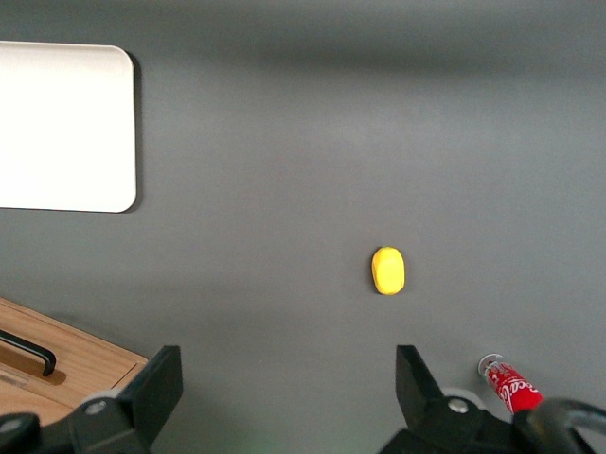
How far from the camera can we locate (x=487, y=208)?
60.6cm

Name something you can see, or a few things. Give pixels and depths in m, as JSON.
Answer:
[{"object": "wooden two-drawer cabinet", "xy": [57, 365], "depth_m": 0.549}, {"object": "pale cream tray", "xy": [62, 128], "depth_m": 0.595}, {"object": "coke bottle", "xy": [509, 382], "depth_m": 0.557}]

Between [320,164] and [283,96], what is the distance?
12.4 cm

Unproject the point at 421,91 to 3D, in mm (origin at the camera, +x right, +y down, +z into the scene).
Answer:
(182, -218, 581)

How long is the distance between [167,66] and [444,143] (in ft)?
1.523

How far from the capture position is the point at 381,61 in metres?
0.575

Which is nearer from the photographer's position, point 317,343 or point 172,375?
point 172,375

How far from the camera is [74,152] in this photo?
600 mm

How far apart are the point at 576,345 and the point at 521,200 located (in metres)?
0.282

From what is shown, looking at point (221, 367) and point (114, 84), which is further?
point (221, 367)

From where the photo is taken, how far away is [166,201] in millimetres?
612

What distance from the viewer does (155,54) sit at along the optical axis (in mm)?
579

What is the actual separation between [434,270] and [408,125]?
0.813 feet

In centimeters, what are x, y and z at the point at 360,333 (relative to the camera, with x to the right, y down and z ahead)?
(9.2, 18.7, 64.0)

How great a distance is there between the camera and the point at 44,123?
0.595 m

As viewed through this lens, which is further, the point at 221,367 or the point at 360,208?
the point at 221,367

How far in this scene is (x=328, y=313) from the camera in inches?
25.01

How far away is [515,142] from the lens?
59.0 cm
